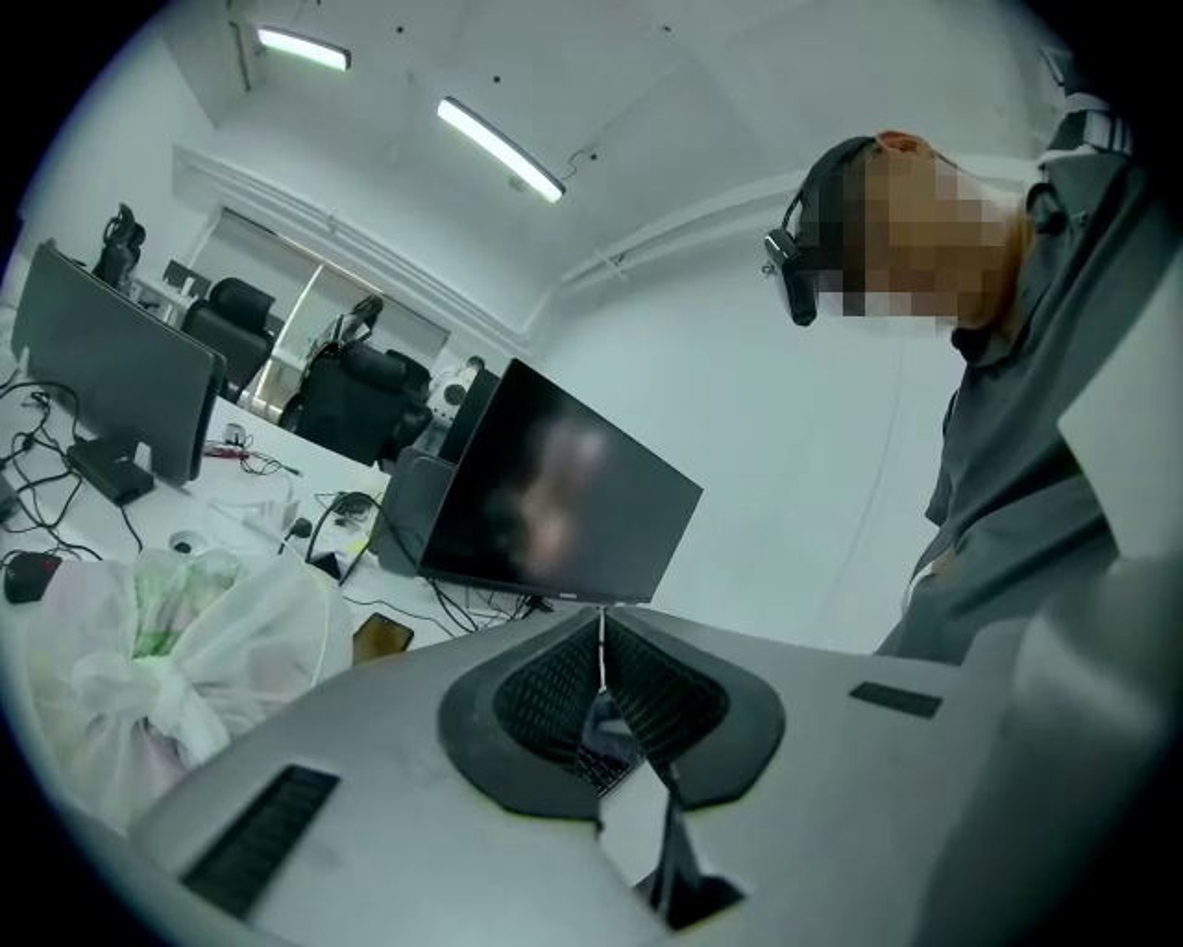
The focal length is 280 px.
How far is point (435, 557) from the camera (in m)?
0.386
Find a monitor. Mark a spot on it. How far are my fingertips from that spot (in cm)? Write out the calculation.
Where the fingertips would meet: at (613, 600), depth ≈ 11.0 cm
Monitor: at (557, 504), depth ≈ 49.0 cm
Forward = object depth − fingertip depth = 49.0 − 11.0 = 38.0 cm
Right of the fingertips ≈ -7.4 cm
Down from the fingertips ≈ 0.3 cm
Straight-line distance = √(forward² + right² + down²) = √(38.0² + (-7.4)² + 0.3²) = 38.7 cm
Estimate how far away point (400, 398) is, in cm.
127.6
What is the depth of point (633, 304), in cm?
218.7
